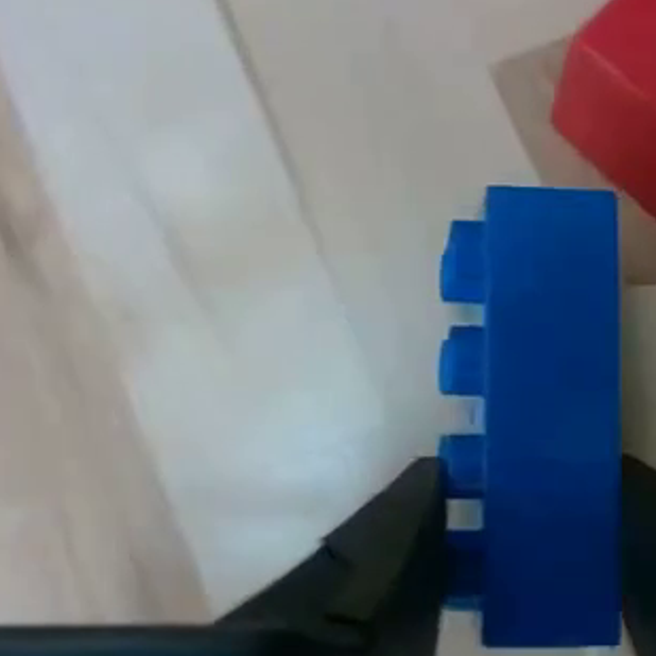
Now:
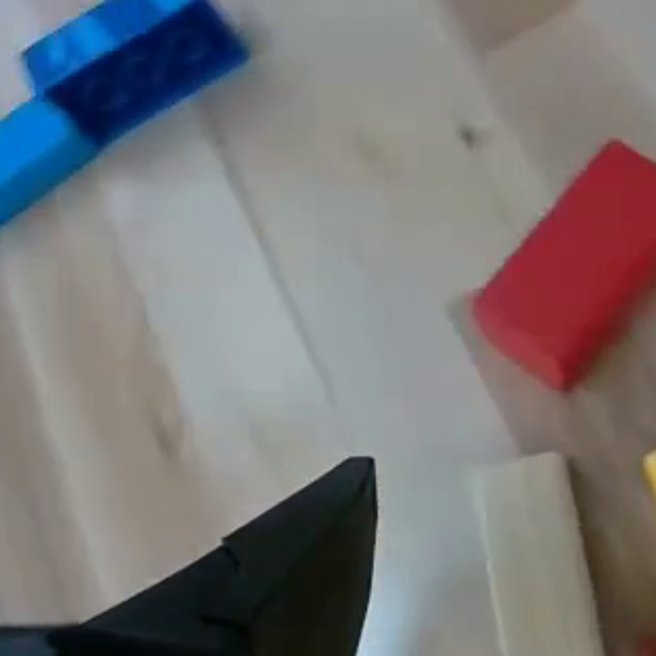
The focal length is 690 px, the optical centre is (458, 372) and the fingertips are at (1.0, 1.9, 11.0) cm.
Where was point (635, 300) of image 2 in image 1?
out of view
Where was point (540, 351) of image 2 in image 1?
out of view
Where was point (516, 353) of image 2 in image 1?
[601, 148]
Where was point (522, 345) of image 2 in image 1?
[631, 133]
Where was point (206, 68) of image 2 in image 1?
out of view
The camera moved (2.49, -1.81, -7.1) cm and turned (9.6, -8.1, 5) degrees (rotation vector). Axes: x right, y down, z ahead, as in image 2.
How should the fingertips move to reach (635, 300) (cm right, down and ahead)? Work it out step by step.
In image 1: out of view, so can't triangulate
Depth ≈ 19.0 cm
Right of the camera = (x − centre x) × depth ÷ focal length = (635 − 458) × 19.0 ÷ 690 = 4.9 cm
Down from the camera = (y − centre y) × depth ÷ focal length = (300 − 372) × 19.0 ÷ 690 = -2.0 cm
From the fingertips = (right, down, depth) − fingertips = (4.9, -2.0, 19.0) − (1.0, 1.9, 11.0) = (3.9, -3.9, 8.0) cm
Between the fingers? no
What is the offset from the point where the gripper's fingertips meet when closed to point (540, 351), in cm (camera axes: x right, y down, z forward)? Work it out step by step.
In image 1: out of view, so can't triangulate
Depth ≈ 17.3 cm
Right of the camera = (x − centre x) × depth ÷ focal length = (540 − 458) × 17.3 ÷ 690 = 2.1 cm
Down from the camera = (y − centre y) × depth ÷ focal length = (351 − 372) × 17.3 ÷ 690 = -0.5 cm
From the fingertips = (right, down, depth) − fingertips = (2.1, -0.5, 17.3) − (1.0, 1.9, 11.0) = (1.1, -2.4, 6.3) cm
Between the fingers? no
